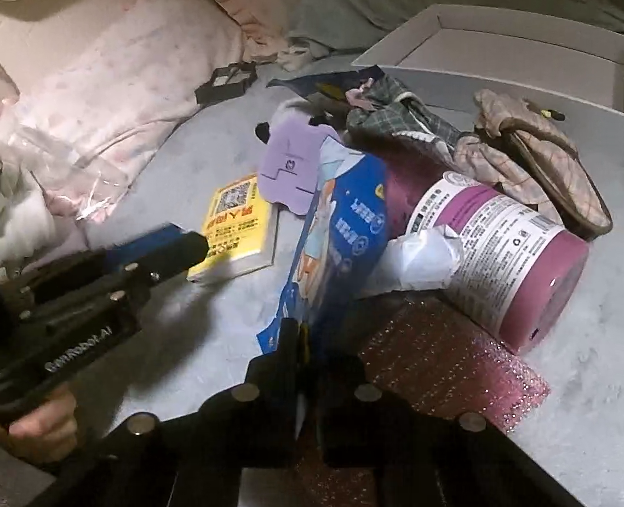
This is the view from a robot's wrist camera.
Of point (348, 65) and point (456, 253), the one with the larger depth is point (348, 65).
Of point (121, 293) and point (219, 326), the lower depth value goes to point (121, 293).
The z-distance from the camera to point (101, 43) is 20.1 inches.
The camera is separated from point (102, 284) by 5.2 inches.
